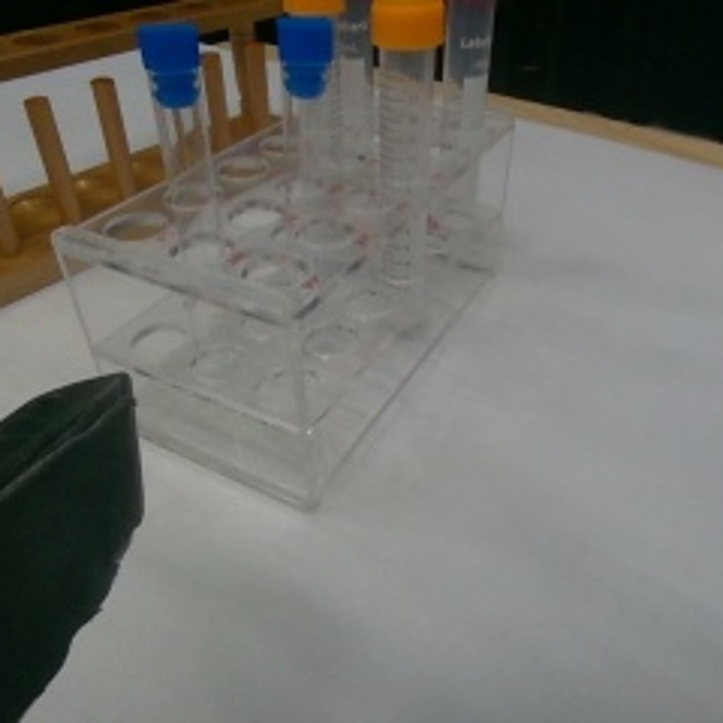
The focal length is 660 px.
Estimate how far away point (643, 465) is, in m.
0.210
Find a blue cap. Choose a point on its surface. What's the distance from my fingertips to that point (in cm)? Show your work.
Where the fingertips would meet: pixel (442, 399), depth ≈ 11.2 cm
Blue cap: pixel (305, 34), depth ≈ 18.0 cm
Forward = object depth − fingertip depth = 18.0 − 11.2 = 6.8 cm
Right of the fingertips ≈ -3.2 cm
Down from the fingertips ≈ -9.6 cm
Total distance = √(forward² + right² + down²) = √(6.8² + (-3.2)² + (-9.6)²) = 12.2 cm
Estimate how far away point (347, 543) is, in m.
0.187
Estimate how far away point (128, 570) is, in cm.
17.9
